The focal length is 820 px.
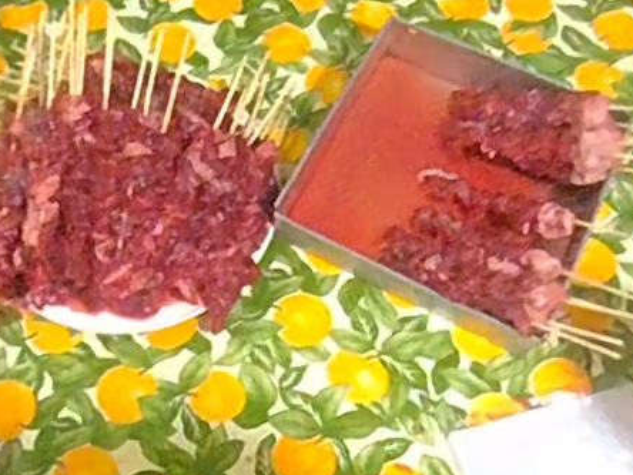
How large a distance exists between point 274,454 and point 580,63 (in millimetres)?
477

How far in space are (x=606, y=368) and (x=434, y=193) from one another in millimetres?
199

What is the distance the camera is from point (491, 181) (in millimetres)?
715

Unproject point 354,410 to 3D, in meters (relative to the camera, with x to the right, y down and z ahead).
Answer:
(0.029, 0.134, 0.644)

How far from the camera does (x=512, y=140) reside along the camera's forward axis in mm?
717

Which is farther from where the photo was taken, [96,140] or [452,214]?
[452,214]

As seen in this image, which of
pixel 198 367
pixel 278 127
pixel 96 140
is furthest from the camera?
pixel 278 127

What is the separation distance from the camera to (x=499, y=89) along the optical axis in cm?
76.3

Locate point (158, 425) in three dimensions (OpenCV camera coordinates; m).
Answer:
(-0.120, 0.144, 0.627)

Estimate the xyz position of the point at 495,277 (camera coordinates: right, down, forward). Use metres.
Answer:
(0.139, 0.031, 0.651)

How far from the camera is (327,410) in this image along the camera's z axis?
0.642 meters

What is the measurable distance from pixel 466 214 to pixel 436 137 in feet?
0.277

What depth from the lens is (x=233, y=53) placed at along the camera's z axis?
2.589 ft

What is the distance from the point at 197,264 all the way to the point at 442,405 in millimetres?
221

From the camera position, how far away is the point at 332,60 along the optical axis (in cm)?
79.3

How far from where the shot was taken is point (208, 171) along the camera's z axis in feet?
2.085

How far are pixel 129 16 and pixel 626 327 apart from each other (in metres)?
0.535

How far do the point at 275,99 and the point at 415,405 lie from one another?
0.304 m

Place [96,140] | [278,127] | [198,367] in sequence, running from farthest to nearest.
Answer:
[278,127], [198,367], [96,140]

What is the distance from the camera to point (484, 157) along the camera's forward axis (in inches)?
28.47

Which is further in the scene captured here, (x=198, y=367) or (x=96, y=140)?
(x=198, y=367)

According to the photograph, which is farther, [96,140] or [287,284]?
[287,284]

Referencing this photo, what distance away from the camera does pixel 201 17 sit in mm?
807
